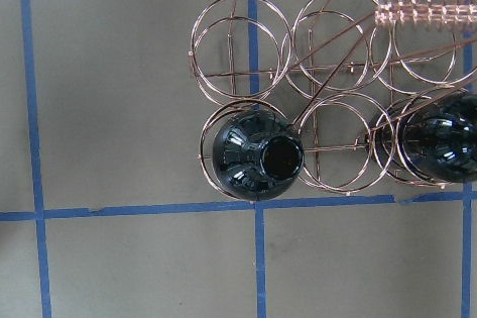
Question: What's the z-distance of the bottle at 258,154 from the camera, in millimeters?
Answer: That's 272 millimeters.

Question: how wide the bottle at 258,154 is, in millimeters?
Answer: I'd say 70 millimeters.

